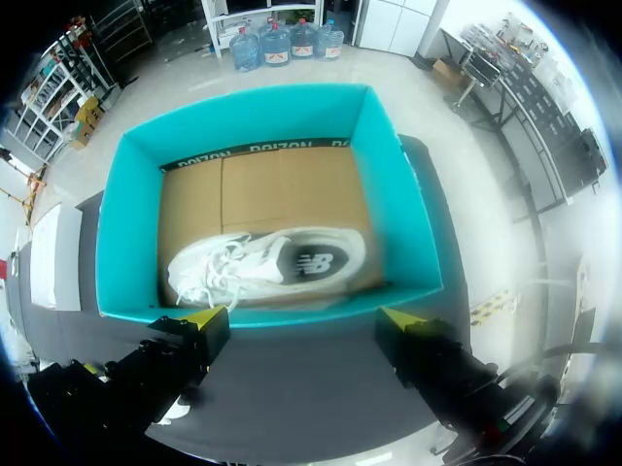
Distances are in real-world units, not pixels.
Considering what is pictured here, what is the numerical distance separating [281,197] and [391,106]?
1716 mm

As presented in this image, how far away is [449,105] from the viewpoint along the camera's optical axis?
150.2cm

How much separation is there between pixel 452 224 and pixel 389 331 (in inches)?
14.84

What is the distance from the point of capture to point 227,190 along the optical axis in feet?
1.123

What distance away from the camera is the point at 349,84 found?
0.229m

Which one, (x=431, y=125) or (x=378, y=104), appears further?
(x=431, y=125)

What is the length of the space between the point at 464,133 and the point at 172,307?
2444 millimetres

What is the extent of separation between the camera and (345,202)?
1.121 feet

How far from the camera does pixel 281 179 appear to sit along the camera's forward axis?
34.9 centimetres

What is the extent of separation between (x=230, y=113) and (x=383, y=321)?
315 millimetres

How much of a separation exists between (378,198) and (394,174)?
6.3cm

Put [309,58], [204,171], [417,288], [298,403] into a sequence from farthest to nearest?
[309,58] > [204,171] > [298,403] > [417,288]

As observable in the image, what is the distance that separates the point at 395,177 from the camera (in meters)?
0.234

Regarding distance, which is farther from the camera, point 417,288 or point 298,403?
point 298,403

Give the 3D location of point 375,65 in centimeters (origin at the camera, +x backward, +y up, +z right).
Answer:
(-159.2, 189.2, 78.8)

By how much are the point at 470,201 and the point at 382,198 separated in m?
1.550

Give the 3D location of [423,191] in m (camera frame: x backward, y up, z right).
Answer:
(-0.359, 0.088, 0.239)

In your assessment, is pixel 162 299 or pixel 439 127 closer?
pixel 162 299

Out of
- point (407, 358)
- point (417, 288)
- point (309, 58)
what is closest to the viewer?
point (407, 358)

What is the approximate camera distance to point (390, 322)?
0.290ft

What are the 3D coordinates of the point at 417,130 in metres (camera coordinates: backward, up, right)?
(-1.366, 0.879, 0.943)

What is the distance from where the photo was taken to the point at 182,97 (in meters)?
1.439

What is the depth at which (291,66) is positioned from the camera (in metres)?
1.526
